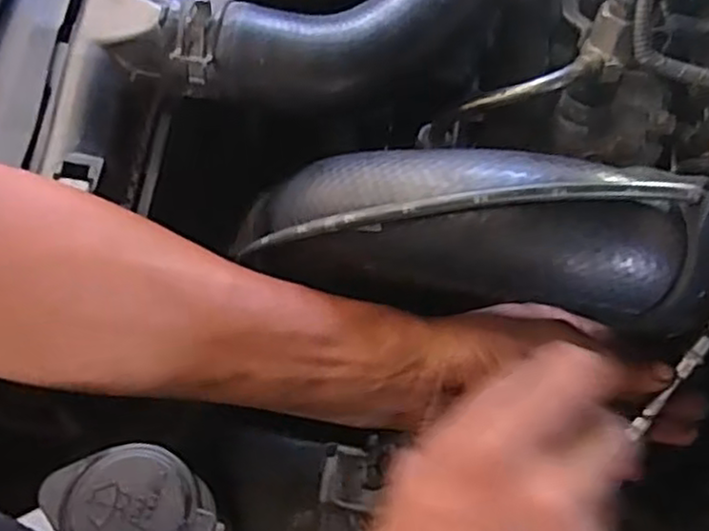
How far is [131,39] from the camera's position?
353mm

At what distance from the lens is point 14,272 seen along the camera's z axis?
0.943 ft

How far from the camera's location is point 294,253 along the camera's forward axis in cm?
34.9

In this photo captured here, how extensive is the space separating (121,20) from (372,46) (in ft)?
0.402

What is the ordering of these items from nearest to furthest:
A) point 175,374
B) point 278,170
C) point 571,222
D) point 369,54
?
point 571,222
point 175,374
point 369,54
point 278,170

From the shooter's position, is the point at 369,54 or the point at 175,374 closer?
the point at 175,374

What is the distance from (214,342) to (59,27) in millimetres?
188

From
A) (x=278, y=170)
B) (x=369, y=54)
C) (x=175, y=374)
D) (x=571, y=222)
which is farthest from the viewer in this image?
(x=278, y=170)

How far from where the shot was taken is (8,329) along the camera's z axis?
0.294 metres

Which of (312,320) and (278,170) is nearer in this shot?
(312,320)

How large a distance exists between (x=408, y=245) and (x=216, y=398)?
11.3cm

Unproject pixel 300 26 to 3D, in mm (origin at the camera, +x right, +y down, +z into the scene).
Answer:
(-26, -117, 353)

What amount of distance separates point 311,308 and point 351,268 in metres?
0.028

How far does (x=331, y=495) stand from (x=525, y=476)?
283 millimetres

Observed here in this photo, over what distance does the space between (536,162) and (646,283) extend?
70mm

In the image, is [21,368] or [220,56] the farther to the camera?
[220,56]

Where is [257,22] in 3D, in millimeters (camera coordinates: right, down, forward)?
(-47, -118, 352)

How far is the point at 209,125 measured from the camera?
40.1 cm

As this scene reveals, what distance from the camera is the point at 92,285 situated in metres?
0.299

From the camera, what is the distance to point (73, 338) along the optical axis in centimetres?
30.1

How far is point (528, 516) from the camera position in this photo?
236 millimetres

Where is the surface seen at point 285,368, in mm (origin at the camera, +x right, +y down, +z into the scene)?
(-31, 47, 324)

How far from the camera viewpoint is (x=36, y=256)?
0.289 meters
